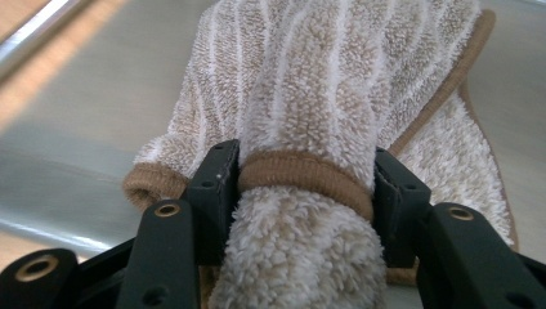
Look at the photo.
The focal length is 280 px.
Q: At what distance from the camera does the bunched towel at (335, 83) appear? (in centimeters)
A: Roughly 9.1 centimeters from the viewpoint.
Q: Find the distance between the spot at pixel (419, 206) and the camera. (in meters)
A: I'd say 0.072 meters.
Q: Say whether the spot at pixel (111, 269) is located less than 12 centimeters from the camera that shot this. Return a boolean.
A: True
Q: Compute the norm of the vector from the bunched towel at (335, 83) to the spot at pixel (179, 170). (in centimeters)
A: Just about 5.9 centimeters.
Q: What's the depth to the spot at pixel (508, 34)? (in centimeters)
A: It's 20.1 centimeters away.
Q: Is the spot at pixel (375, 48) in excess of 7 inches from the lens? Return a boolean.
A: False
